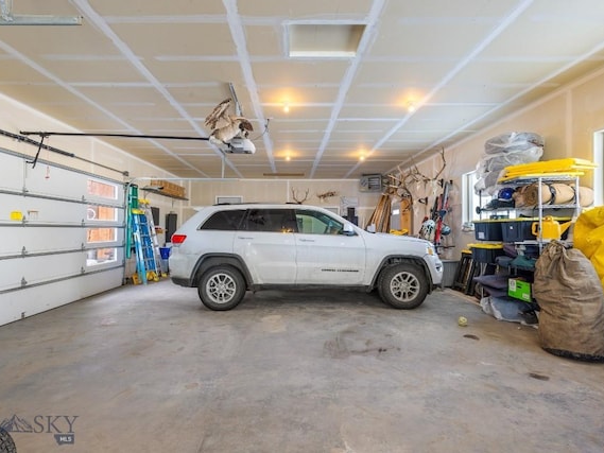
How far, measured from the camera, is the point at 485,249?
4774 millimetres

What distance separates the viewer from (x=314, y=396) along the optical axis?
2.22m

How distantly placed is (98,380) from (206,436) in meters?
1.26

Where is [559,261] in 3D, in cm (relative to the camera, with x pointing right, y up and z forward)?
(255, -35, 312)

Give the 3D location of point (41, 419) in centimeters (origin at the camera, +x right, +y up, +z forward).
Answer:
(-168, -125, 187)

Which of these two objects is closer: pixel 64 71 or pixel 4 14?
pixel 4 14

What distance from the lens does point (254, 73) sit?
3.55m

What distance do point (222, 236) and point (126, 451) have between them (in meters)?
3.11

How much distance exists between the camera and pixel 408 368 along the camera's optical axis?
2.71 meters

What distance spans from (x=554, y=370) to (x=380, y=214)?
771 cm

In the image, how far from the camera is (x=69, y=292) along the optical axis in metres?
4.98

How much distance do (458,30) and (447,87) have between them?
4.01 ft

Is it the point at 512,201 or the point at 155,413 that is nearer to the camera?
the point at 155,413

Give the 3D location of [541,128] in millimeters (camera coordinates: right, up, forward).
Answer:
(3448, 1405, 4510)

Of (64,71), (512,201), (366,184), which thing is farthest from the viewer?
(366,184)

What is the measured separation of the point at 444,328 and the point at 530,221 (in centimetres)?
173

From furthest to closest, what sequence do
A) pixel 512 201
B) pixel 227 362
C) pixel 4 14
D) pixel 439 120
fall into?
1. pixel 439 120
2. pixel 512 201
3. pixel 227 362
4. pixel 4 14

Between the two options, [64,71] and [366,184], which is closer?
[64,71]

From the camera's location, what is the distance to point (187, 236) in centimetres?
450

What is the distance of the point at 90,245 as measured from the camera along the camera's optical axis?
555 centimetres

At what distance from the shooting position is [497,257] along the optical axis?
456 centimetres

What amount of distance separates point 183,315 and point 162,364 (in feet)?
5.31

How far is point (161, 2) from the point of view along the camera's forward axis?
241 centimetres
